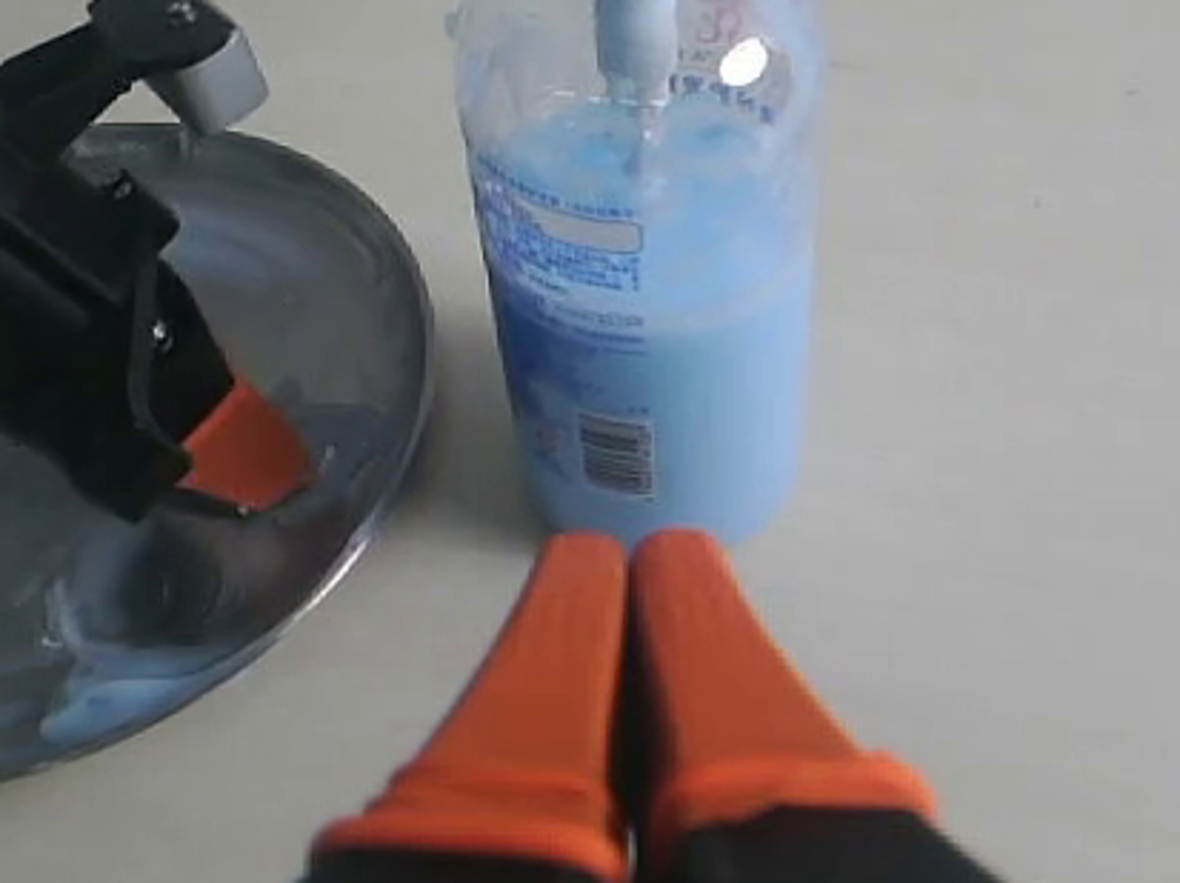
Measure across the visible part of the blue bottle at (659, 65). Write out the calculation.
Real size ≈ 8.4 cm
Edges: (454, 98), (821, 40)
Size in pixels = sqrt((821 - 454)^2 + (98 - 40)^2) = 372 px
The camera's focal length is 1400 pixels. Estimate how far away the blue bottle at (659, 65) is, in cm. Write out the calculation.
Distance = focal length * real size / size in pixels = 1400 * 8.4 / 372 = 31.6 cm
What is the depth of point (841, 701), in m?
0.382
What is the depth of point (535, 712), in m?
0.087
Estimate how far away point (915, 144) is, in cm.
53.0
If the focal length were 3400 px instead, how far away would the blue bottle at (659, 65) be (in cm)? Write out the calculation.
Distance = focal length * real size / size in pixels = 3400 * 8.4 / 372 = 76.8 cm
